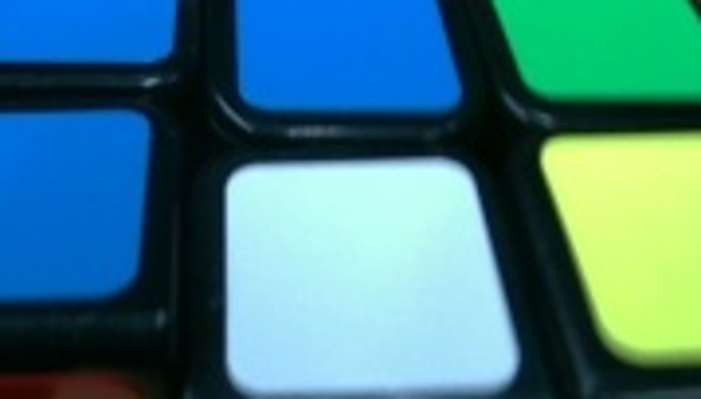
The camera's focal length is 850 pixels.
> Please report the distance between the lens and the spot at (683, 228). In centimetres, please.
6.6
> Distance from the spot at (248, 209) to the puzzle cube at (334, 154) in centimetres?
0.9
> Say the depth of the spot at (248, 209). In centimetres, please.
6.4
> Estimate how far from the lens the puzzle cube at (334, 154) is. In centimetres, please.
6.8
